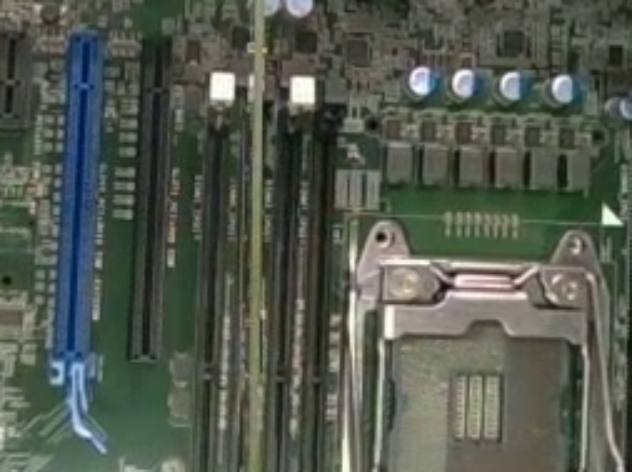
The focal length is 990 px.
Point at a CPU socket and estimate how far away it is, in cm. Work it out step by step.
Position in the image: (485, 453)
Edge pixels: (348, 398), (613, 413)
Apparent size = √((613 − 348)² + (413 − 398)²) = 265 px
Real size ≈ 7.6 cm
Distance from the camera = focal length × real size ÷ apparent size = 990 × 7.6 ÷ 265 = 28.4 cm
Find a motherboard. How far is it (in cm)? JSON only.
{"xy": [91, 208], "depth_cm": 28.2}
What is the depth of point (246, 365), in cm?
28.2
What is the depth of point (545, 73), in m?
0.290
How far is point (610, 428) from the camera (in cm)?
27.9
